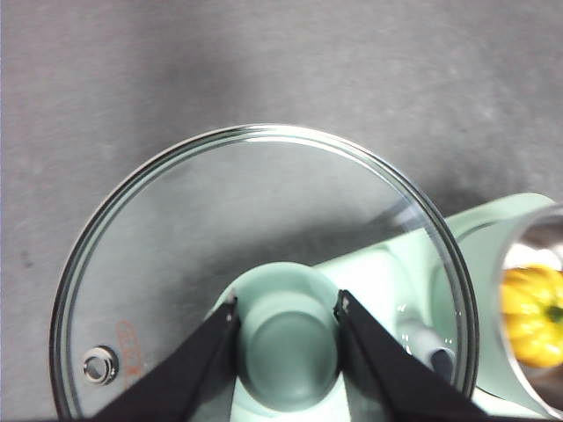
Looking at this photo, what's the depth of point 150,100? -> 40.4 cm
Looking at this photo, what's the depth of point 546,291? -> 30.5 cm
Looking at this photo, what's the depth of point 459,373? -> 14.7 cm
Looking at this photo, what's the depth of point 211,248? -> 38.4 cm
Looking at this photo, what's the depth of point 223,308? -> 11.0 cm
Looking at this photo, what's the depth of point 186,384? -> 7.7 cm
